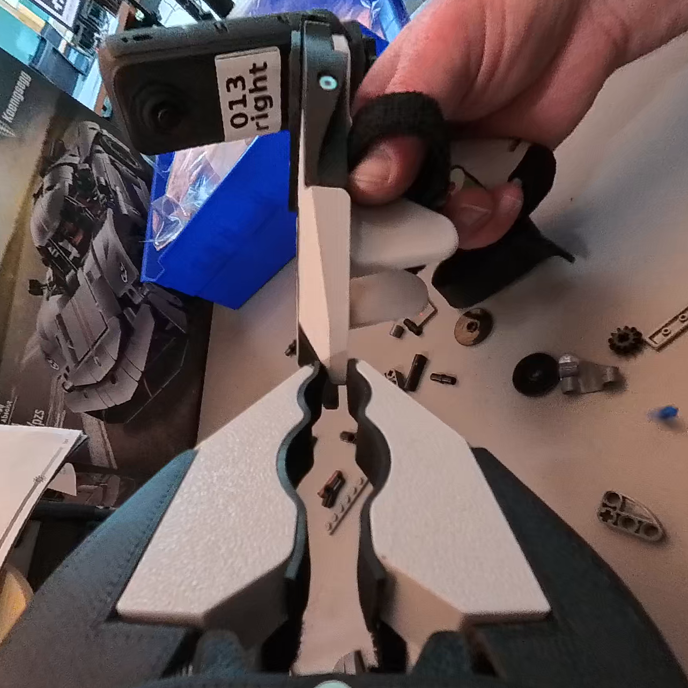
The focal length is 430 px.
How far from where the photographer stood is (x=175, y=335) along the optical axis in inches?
19.48

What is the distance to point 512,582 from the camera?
6.2 centimetres

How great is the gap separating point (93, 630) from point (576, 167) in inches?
11.95

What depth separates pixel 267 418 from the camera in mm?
103

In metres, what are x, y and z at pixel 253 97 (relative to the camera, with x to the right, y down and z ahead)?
(-0.044, -0.113, 0.228)

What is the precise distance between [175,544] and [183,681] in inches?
1.00

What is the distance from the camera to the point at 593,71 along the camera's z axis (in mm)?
197

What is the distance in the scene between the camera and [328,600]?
0.861 feet

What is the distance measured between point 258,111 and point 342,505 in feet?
0.765

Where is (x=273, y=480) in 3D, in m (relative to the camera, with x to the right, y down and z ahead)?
(-0.014, 0.028, 0.083)

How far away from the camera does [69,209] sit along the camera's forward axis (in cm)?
45.3

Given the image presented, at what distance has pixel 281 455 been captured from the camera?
9.0cm

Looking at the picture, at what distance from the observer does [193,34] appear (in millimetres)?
209

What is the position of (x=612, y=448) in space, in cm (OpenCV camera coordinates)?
(12.2, 5.0, 19.4)

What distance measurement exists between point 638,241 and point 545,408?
9.3 cm

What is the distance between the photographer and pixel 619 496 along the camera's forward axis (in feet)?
0.590
